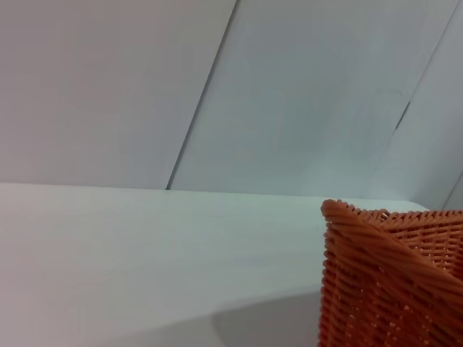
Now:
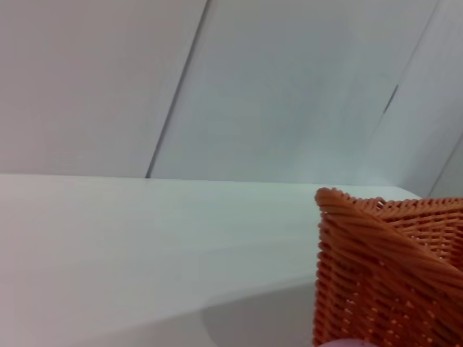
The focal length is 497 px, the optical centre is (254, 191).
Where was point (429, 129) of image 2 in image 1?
[439, 144]
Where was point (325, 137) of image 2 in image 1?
[335, 152]
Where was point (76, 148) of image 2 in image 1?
[98, 161]
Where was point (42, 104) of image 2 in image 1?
[68, 119]
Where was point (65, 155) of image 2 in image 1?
[88, 167]
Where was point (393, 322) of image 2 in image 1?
[393, 325]
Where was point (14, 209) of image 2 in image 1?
[40, 217]
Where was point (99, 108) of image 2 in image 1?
[120, 123]
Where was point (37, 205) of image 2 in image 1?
[61, 214]
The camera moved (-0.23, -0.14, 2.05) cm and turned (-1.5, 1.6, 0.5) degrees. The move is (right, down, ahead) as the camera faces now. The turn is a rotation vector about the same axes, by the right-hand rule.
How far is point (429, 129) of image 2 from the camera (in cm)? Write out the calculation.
Match in image 1: (439, 144)
Lens distortion: small
With the camera's turn undone = (439, 144) rotated by (1.5, -1.6, -0.5) degrees = (423, 130)
Shift in x = 423 - 429 = -6 px, too small to triangulate
Depth ≈ 90.6 cm
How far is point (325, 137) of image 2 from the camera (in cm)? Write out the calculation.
Match in image 1: (335, 152)
Lens distortion: small
With the camera's turn undone = (335, 152) rotated by (1.5, -1.6, -0.5) degrees = (321, 138)
Shift in x = 321 - 325 = -4 px, too small to triangulate
Depth ≈ 67.6 cm
